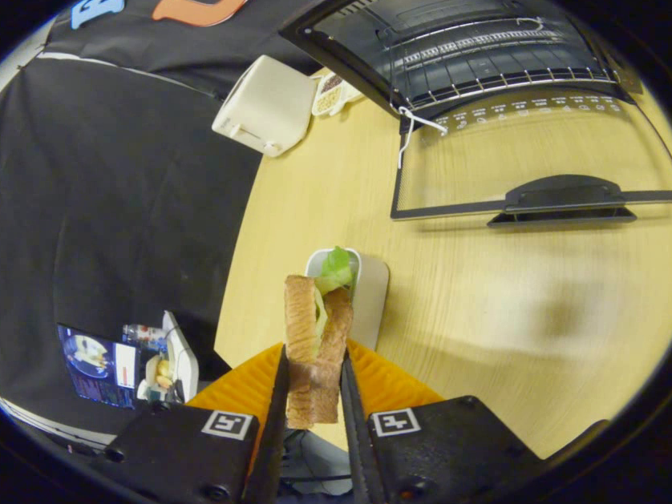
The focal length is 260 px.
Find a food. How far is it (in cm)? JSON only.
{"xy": [313, 353], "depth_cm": 12.0}
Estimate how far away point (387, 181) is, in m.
0.279
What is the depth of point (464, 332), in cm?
17.1
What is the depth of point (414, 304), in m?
0.215
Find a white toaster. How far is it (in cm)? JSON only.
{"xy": [267, 105], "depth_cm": 35.8}
